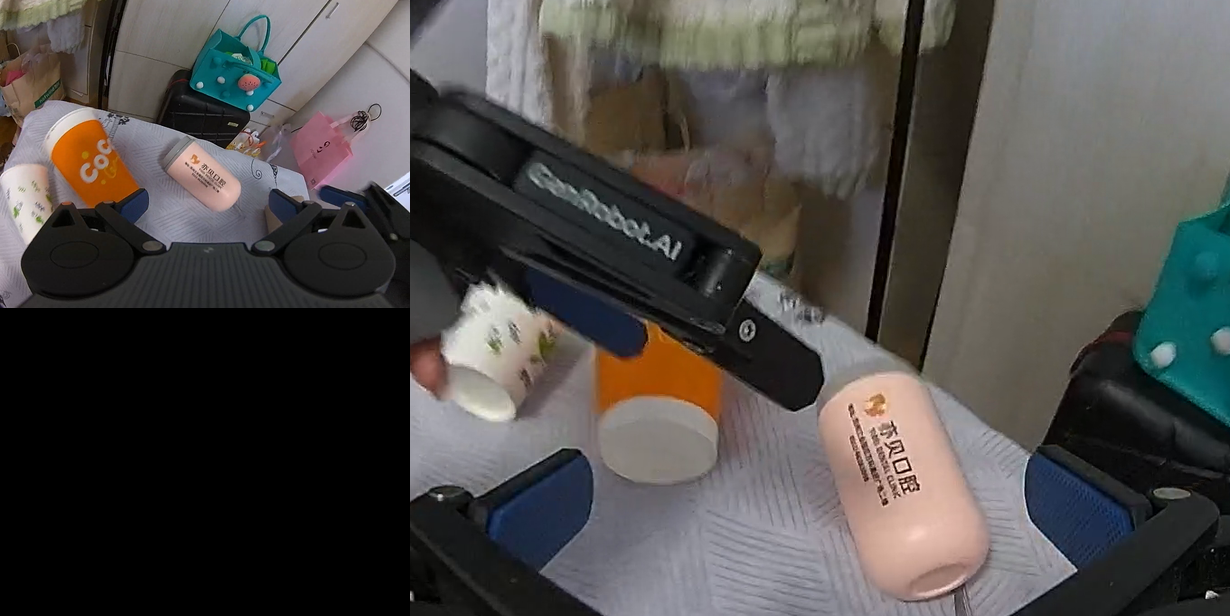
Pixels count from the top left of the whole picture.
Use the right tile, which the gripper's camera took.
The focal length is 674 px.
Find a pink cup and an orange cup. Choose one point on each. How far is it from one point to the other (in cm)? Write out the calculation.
Pink cup: pixel (906, 481), depth ≈ 28.6 cm
Orange cup: pixel (660, 409), depth ≈ 30.8 cm
Offset in the image plane ≈ 11.7 cm
Depth offset = 30.8 - 28.6 = 2.2 cm
Total distance = √(offset in the image plane² + depth offset²) = √(11.7² + 2.2²) = 11.9 cm
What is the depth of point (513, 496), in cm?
9.7
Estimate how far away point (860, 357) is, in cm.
42.8
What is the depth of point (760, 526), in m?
0.324
